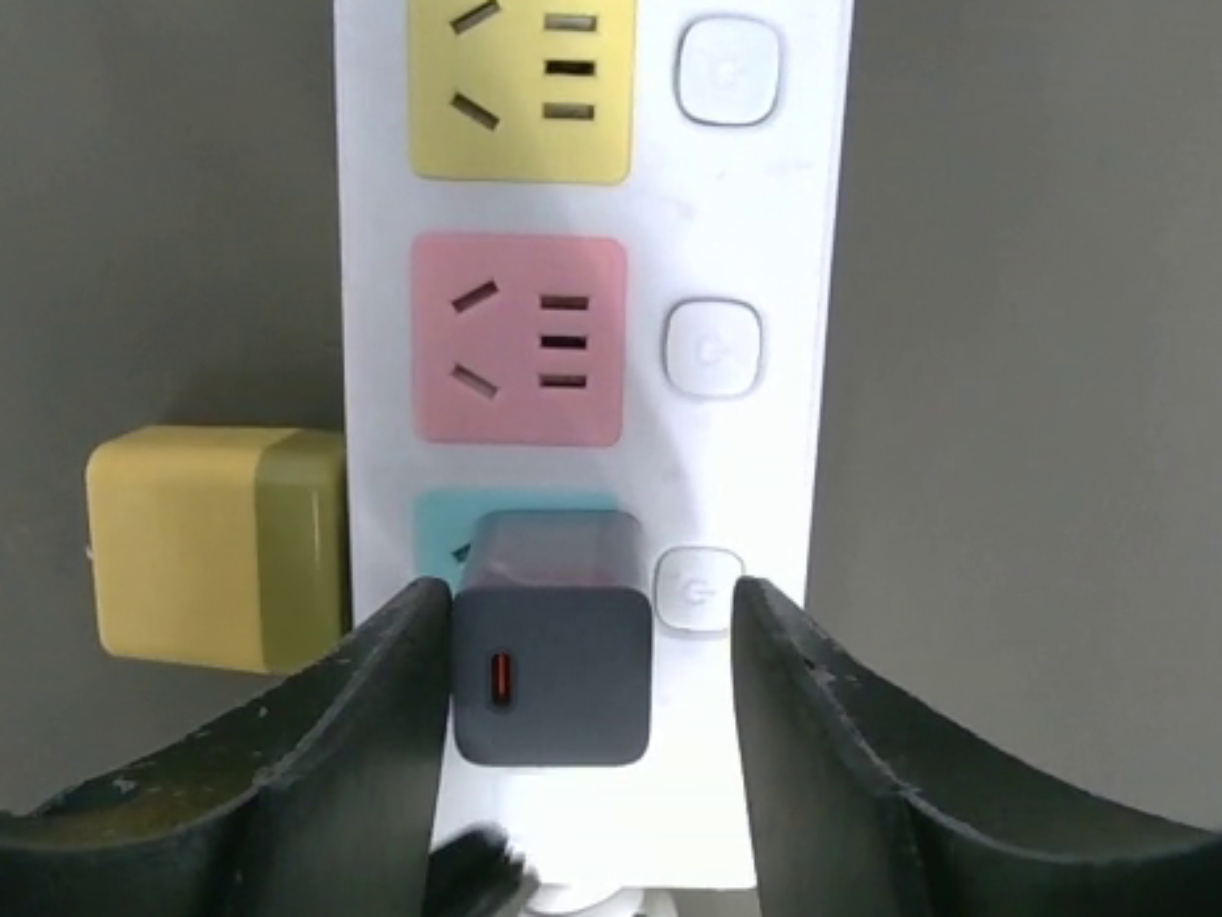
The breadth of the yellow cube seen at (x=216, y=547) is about 4.5cm.
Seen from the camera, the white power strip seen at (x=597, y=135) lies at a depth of 15.6cm.
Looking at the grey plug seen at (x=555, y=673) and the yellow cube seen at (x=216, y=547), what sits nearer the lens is the grey plug.
